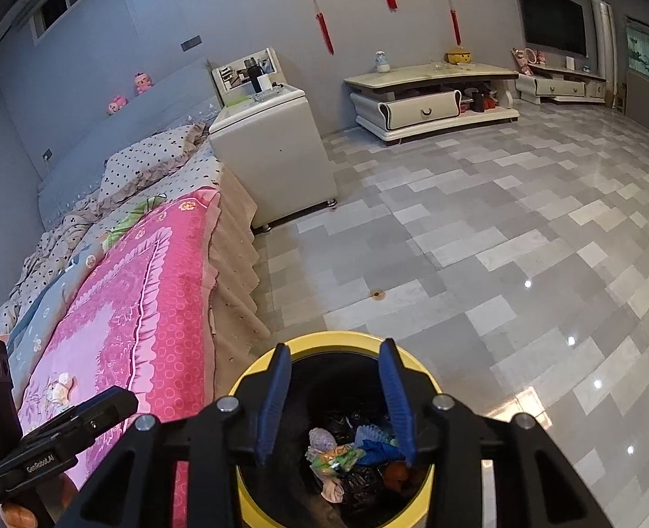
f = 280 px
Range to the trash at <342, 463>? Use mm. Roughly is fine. around 362 mm
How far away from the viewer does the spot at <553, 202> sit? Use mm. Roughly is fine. around 1012 mm
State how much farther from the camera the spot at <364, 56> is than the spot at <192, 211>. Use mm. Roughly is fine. around 1179 mm
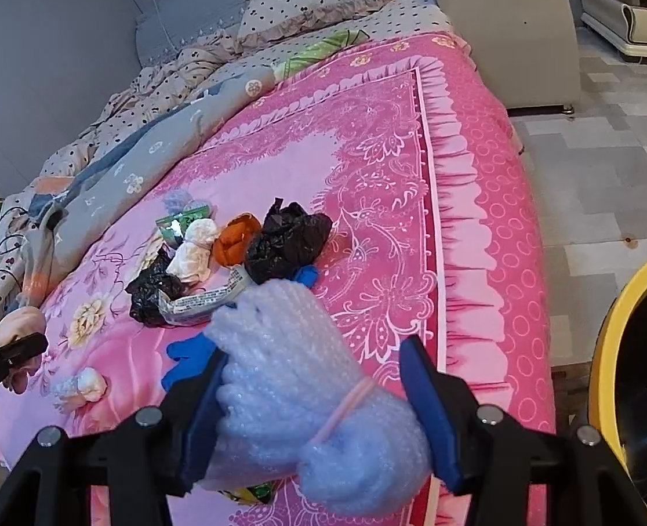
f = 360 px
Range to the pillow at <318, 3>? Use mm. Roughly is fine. around 1272 mm
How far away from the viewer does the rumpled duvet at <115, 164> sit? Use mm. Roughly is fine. around 895 mm
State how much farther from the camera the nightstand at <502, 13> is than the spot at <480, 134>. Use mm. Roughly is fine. around 468 mm
